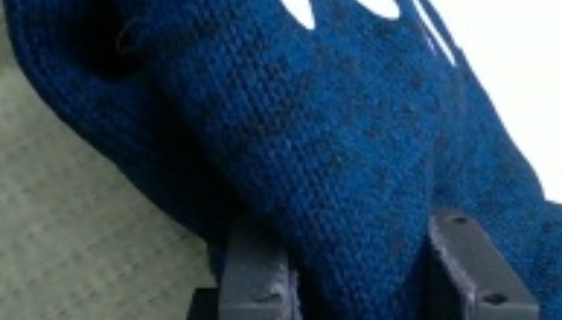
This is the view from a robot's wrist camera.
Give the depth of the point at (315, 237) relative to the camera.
9 centimeters
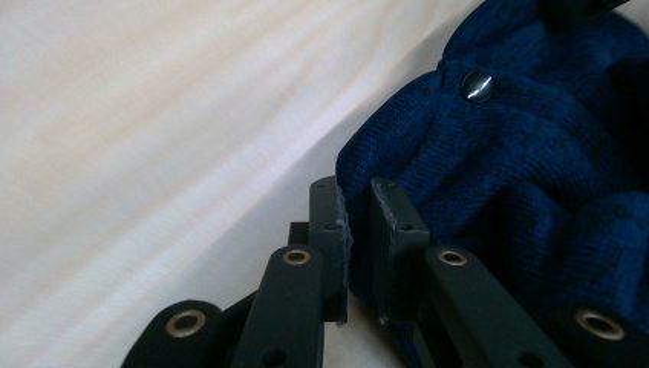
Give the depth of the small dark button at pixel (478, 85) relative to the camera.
11 centimeters
